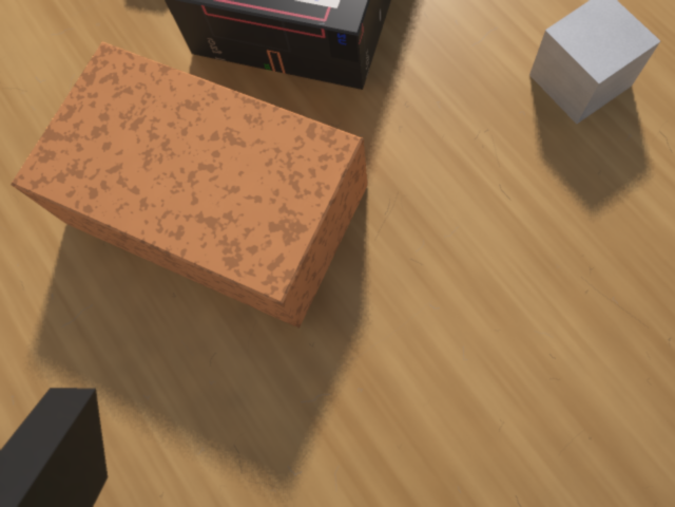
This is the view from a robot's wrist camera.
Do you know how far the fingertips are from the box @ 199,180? Close to 144 mm.
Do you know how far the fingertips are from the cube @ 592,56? Close to 189 mm.
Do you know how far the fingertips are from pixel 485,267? Close to 154 mm.
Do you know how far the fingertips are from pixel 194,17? Close to 211 mm.
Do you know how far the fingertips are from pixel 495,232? Close to 162 mm.
